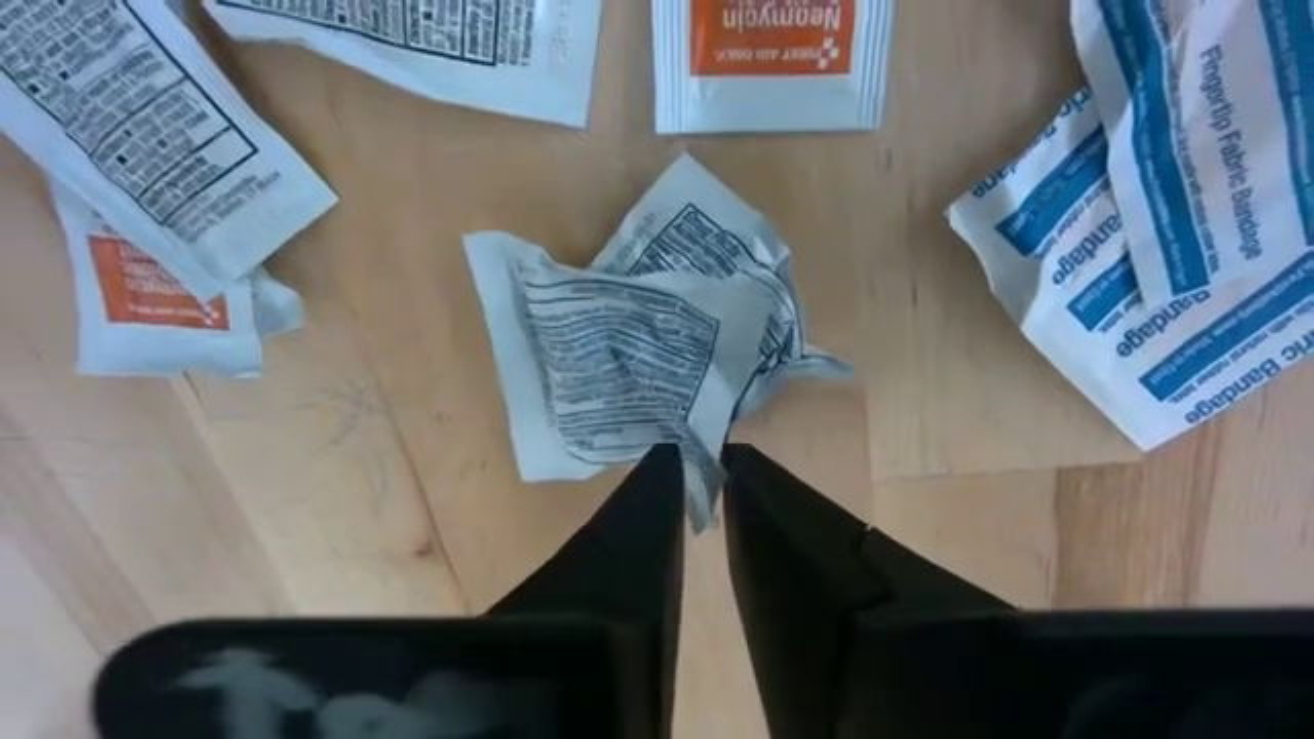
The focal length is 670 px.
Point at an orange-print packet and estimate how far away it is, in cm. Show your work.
Pixel: (770, 50)
Edges: (653, 67), (885, 67)
Span in pixels = 885 - 653 = 232 px
Physical span ≈ 3.1 cm
Depth = focal length × physical span / span in pixels = 670 × 3.1 / 232 = 9.0 cm
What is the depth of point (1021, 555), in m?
0.12
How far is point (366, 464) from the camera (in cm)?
13.6
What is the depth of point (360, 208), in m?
0.11
